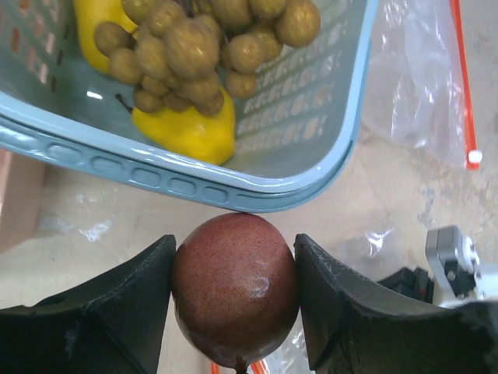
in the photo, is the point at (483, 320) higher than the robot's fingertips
No.
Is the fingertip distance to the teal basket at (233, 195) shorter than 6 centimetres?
Yes.
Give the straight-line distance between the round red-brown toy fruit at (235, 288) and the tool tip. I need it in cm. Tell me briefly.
Distance is 3.9 centimetres.
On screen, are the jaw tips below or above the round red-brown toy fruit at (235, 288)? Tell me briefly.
The jaw tips appear above the round red-brown toy fruit at (235, 288) in the picture.
